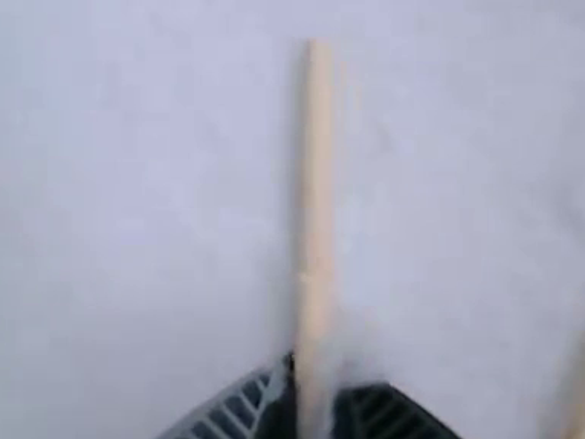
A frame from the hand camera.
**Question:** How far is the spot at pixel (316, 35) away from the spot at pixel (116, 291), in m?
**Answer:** 0.064 meters

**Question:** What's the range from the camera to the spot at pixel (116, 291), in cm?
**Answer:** 14.2 centimeters

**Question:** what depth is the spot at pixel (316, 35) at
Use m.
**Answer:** 0.127 meters

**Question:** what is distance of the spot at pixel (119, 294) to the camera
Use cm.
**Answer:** 14.2 centimeters

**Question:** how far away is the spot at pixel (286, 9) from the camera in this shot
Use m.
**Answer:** 0.127 meters

